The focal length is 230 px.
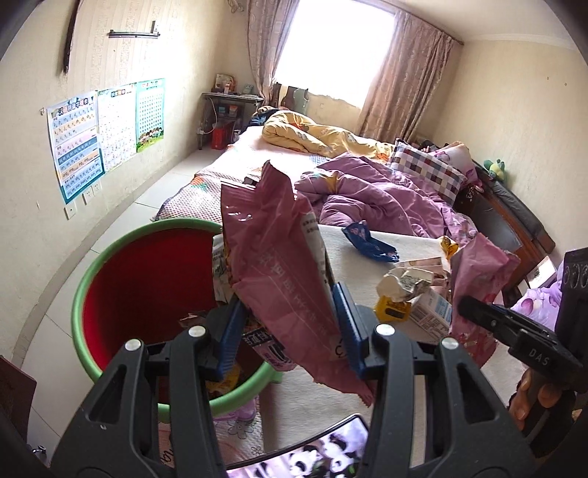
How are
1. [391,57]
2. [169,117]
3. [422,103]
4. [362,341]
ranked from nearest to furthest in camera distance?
1. [362,341]
2. [169,117]
3. [391,57]
4. [422,103]

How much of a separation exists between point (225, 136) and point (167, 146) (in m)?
0.864

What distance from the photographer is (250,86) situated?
236.0cm

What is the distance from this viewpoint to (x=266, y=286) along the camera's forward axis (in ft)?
0.329

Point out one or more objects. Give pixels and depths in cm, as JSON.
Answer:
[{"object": "pink snack bag", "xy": [279, 279], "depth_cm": 10.2}, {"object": "red bin", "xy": [147, 294], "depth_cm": 27.2}]

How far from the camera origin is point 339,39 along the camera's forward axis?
1913 mm

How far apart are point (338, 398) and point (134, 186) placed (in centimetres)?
191.1

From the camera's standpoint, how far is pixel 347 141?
5.736 ft

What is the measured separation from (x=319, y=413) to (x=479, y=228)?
184.9 centimetres

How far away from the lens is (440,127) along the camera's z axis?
2.266 m

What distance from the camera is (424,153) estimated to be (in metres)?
1.530

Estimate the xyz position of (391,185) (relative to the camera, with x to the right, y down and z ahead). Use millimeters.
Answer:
(569, -256, 1200)

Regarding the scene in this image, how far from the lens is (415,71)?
195.6 centimetres

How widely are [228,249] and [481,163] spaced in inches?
96.18

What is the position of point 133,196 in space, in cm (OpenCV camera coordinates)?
(-128.0, -27.1, 149.3)

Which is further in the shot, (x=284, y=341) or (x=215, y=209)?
(x=215, y=209)

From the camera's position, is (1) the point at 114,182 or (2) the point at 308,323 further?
(1) the point at 114,182

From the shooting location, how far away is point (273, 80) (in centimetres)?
227.6
